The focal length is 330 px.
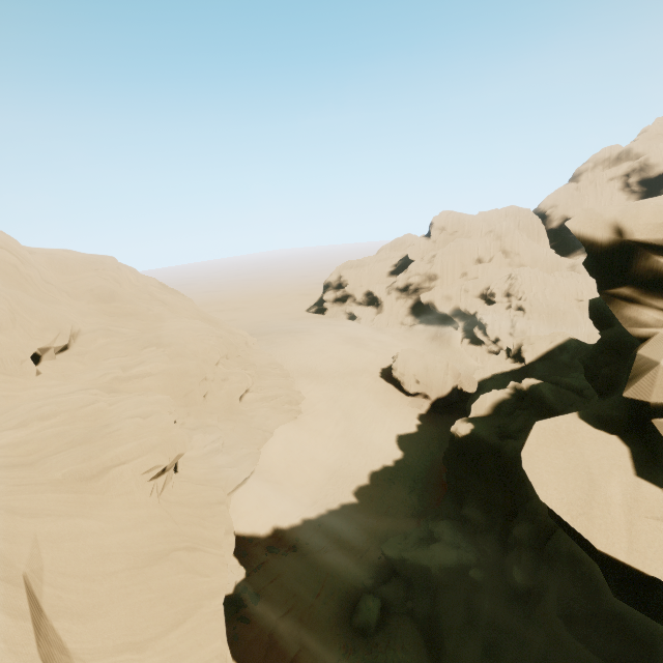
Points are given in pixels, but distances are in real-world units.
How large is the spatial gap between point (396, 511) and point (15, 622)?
2531 centimetres

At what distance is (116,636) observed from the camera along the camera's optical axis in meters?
9.20

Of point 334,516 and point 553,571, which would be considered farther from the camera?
point 334,516

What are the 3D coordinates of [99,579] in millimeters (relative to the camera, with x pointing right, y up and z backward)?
(-7154, -7666, -10242)

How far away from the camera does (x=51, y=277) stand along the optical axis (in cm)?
2480

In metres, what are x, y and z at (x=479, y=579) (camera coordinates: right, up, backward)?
(7.40, -12.44, -16.62)

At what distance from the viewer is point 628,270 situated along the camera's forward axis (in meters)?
5.70

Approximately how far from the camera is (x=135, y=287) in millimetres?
32562

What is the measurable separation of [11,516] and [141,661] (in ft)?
18.0

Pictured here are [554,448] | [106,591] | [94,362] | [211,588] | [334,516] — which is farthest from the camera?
[334,516]

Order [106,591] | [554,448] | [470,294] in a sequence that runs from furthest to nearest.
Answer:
[470,294] > [106,591] > [554,448]

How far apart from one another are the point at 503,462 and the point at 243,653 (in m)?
15.5

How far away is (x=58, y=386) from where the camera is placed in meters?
17.4

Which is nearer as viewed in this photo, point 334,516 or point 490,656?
point 490,656

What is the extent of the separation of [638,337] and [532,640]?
48.2 feet

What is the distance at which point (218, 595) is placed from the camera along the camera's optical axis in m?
12.9

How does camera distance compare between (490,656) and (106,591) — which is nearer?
(106,591)

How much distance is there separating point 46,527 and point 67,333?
14.2 meters

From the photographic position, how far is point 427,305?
7750 centimetres

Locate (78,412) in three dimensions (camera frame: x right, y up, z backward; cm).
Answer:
(-1189, -382, -1556)

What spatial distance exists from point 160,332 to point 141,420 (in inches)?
524

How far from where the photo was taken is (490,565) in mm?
16953

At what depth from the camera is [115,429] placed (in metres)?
14.9
